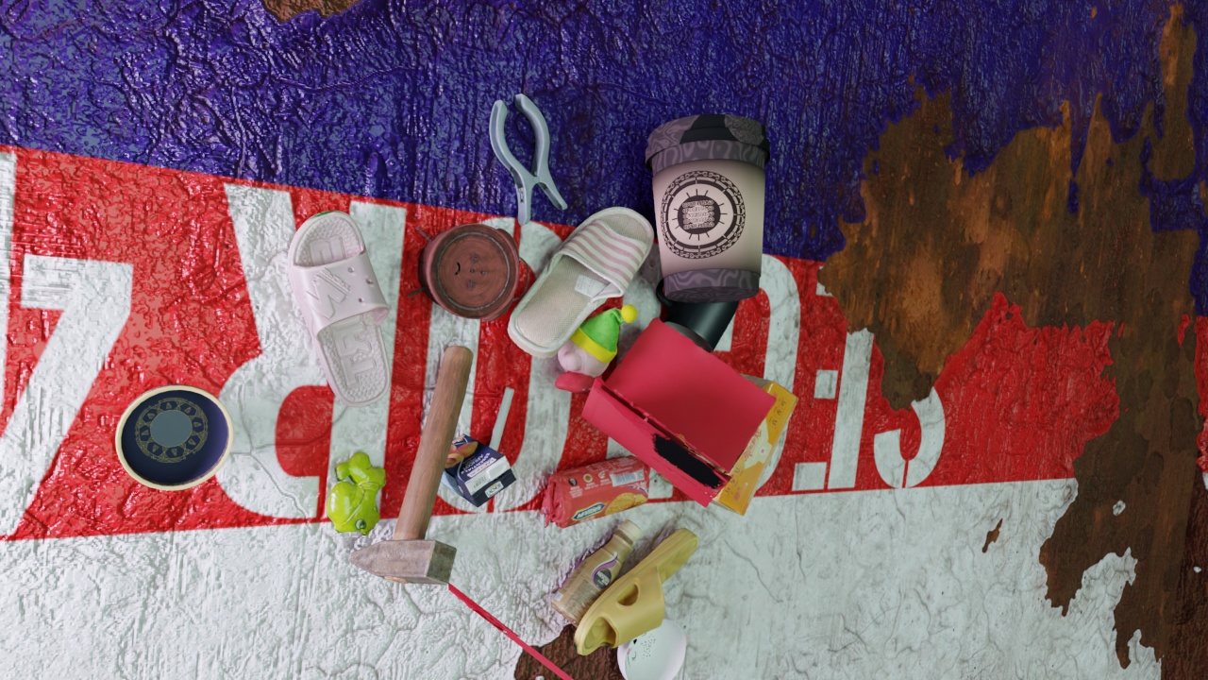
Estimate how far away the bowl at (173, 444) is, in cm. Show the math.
Opposite edges: (114, 438), (232, 438)
Actual size ≈ 12.8 cm
Size in pixels = 232 - 114 = 118 px
Focal length ≈ 870 px
Depth = focal length * actual size / size in pixels = 870 * 12.8 / 118 = 94.4 cm
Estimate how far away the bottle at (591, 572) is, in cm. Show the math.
Opposite edges: (636, 525), (561, 614)
Actual size ≈ 17.0 cm
Size in pixels = sqrt((636 - 561)^2 + (614 - 525)^2) = 116 px
Depth = focal length * actual size / size in pixels = 870 * 17.0 / 116 = 127.5 cm
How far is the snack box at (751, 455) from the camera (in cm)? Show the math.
Opposite edges: (771, 380), (740, 514)
Actual size ≈ 20.6 cm
Size in pixels = sqrt((771 - 740)^2 + (514 - 380)^2) = 138 px
Depth = focal length * actual size / size in pixels = 870 * 20.6 / 138 = 129.9 cm
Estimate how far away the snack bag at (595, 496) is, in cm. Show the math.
Opposite edges: (541, 506), (649, 475)
Actual size ≈ 16.0 cm
Size in pixels = sqrt((649 - 541)^2 + (506 - 475)^2) = 112 px
Depth = focal length * actual size / size in pixels = 870 * 16.0 / 112 = 124.3 cm
